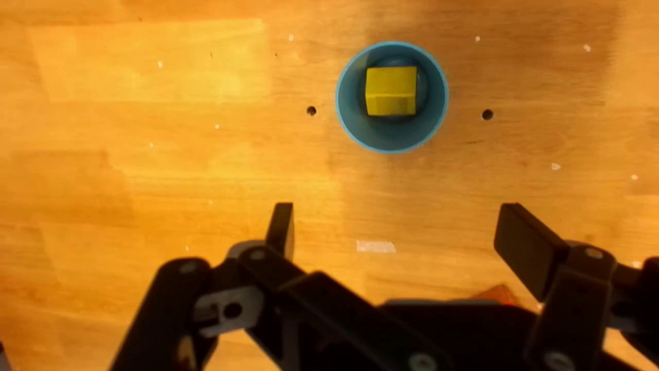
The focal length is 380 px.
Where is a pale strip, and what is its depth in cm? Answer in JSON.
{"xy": [376, 247], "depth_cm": 41.5}
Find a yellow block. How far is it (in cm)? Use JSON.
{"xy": [391, 81], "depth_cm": 32.1}
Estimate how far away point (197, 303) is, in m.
0.095
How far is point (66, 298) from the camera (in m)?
0.558
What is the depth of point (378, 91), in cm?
32.0
